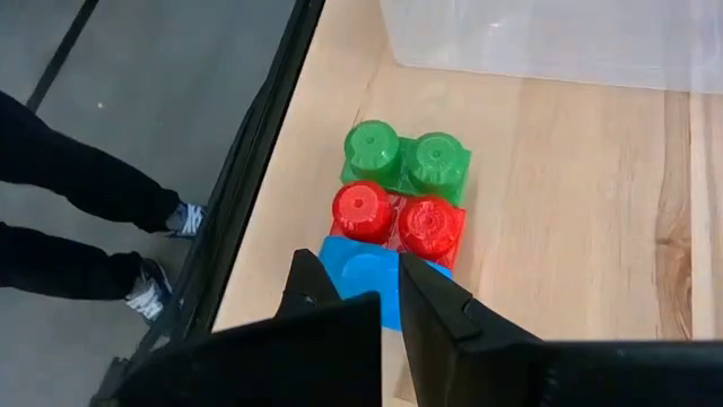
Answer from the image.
Query: Where along the depth axis is the light blue studded plastic brick near (364,275), counting from the camera? Reply in plain English.
Result: The depth is 14.1 centimetres.
Query: What is the distance between the light blue studded plastic brick near (364,275) and the spot at pixel (568,165), measured point to point? Reply in plain English.
Result: approx 12.9 centimetres
Query: dist the spot at pixel (280,250) to the spot at pixel (548,271)? Reply in plain English.
Result: 13.8 centimetres or so.
Query: In three-dimensional space, how far apart are the spot at pixel (464,236) and the spot at pixel (674,150)? Reply in plain English.
Result: Best guess: 11.8 centimetres.
Query: Compare the depth of the spot at pixel (674,150) and the spot at pixel (28,19); which is closer to the camera? Reply in plain English.
Result: The spot at pixel (674,150) is closer.
Query: How far off is the spot at pixel (28,19) from the spot at pixel (663,275)? Reply in plain English.
Result: Roughly 187.0 centimetres.
Query: What depth does the camera see the spot at pixel (280,250) at? Reply in plain English.
Result: The depth is 20.1 centimetres.
